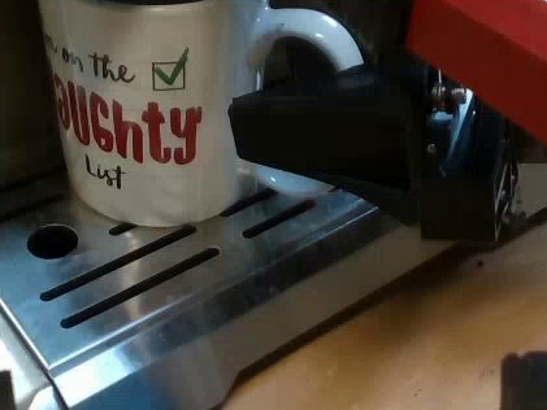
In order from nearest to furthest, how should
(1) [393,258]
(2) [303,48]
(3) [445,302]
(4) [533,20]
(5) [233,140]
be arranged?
1. (4) [533,20]
2. (2) [303,48]
3. (5) [233,140]
4. (1) [393,258]
5. (3) [445,302]

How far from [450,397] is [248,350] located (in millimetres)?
88

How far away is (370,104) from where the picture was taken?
22.1 centimetres

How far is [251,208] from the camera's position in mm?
317

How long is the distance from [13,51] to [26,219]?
0.065 meters

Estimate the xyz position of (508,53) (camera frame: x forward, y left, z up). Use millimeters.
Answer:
(154, -45, 29)

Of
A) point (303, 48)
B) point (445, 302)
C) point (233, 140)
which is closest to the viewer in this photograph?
point (303, 48)

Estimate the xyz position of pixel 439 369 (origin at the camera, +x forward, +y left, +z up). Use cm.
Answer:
(33.1, -7.0, -6.9)

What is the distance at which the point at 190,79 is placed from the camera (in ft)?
0.863

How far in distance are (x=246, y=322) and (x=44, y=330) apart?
71mm

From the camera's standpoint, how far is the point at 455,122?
0.214 metres

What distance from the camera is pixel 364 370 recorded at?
0.328 m

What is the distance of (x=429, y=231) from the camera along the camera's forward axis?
216 millimetres

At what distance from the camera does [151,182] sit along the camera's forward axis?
28.9 centimetres

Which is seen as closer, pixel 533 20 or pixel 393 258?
pixel 533 20

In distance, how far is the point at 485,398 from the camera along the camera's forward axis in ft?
1.052

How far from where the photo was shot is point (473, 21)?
0.159 m

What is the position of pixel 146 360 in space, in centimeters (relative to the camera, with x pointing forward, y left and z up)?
(26.1, 4.3, -5.2)

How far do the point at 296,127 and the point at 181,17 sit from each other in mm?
50

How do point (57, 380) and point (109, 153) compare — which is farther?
point (109, 153)

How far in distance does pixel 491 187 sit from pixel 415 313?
165 mm

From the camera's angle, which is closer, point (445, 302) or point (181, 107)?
point (181, 107)

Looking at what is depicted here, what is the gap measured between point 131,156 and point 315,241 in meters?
0.078
